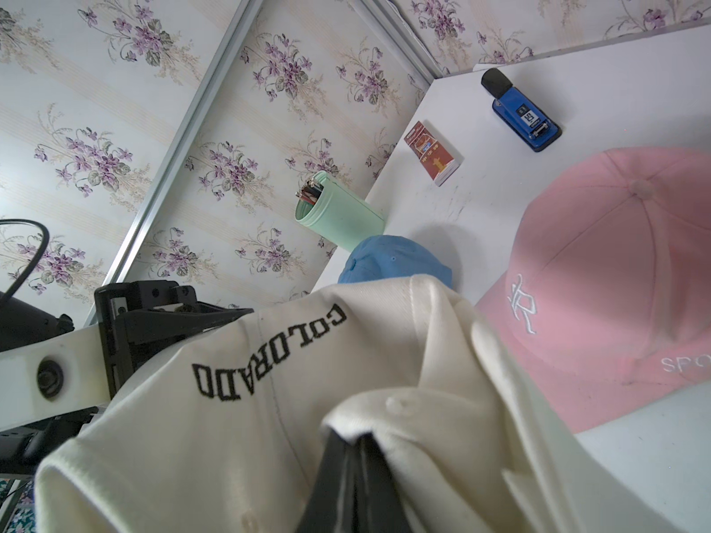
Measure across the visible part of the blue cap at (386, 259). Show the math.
True span ≈ 13.0 cm
Edge pixels: (348, 258), (440, 262)
Span in the image = sqrt((440 - 348)^2 + (262 - 258)^2) = 92 px
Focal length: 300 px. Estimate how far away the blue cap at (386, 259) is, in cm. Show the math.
Distance from the camera = focal length * true span / span in the image = 300 * 13.0 / 92 = 42.4 cm
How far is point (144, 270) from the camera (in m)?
0.67
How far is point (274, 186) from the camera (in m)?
0.70
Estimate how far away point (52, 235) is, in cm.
57.6
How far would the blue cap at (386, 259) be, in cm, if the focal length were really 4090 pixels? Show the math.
Distance from the camera = focal length * true span / span in the image = 4090 * 13.0 / 92 = 577.9 cm
